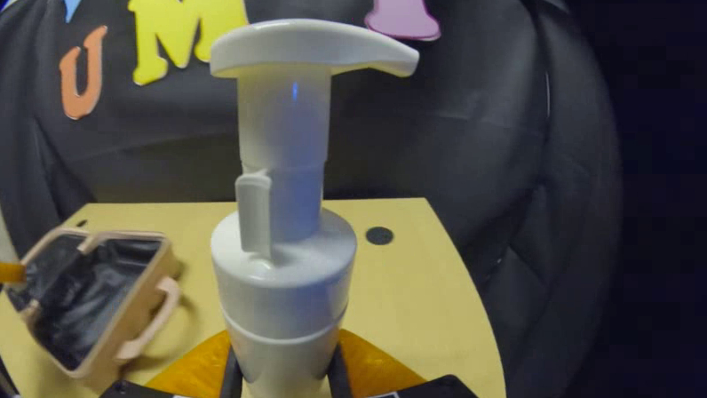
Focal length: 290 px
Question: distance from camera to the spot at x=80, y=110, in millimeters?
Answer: about 459 millimeters

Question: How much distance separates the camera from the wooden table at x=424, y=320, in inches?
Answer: about 13.1 inches

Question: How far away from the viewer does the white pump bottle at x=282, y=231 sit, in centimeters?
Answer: about 7.4 centimeters

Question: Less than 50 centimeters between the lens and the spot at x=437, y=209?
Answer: no

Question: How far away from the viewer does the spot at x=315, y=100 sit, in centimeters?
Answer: about 6.4 centimeters

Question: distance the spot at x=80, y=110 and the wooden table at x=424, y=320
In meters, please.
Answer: about 0.990 meters

